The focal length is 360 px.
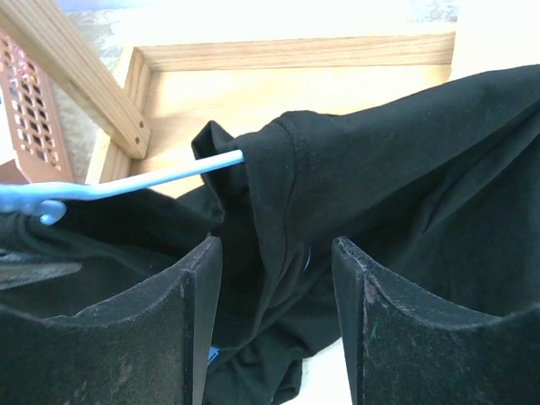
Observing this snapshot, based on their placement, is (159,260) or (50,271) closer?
(50,271)

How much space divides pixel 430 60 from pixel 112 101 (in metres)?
0.345

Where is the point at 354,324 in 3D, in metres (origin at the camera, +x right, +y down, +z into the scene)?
(0.026, 0.038, 0.110)

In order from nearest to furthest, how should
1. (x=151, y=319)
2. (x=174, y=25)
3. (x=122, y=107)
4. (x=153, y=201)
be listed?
(x=151, y=319) < (x=153, y=201) < (x=122, y=107) < (x=174, y=25)

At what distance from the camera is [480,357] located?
0.046 meters

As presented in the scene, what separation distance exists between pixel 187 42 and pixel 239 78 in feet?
0.237

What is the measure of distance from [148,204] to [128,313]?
70 millimetres

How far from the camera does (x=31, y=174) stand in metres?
0.354

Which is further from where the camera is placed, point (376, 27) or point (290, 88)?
point (290, 88)

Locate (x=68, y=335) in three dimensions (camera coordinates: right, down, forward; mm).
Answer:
(-25, 17, 45)

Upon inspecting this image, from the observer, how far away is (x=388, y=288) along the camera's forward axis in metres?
0.090

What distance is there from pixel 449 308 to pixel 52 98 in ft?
1.784

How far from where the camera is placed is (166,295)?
8.7cm

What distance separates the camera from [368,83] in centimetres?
41.1

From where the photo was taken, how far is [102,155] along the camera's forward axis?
14.80 inches

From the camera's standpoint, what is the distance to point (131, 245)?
139 millimetres

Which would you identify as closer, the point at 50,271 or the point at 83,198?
the point at 83,198

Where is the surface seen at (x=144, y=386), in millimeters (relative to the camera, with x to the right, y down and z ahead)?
(-24, 36, 69)

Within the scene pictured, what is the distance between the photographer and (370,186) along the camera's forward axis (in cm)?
14.4

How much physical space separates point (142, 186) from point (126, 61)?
0.370 metres

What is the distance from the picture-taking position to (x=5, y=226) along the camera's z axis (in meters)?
0.106

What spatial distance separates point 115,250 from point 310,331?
0.732ft

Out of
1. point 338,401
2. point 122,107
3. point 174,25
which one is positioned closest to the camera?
point 338,401
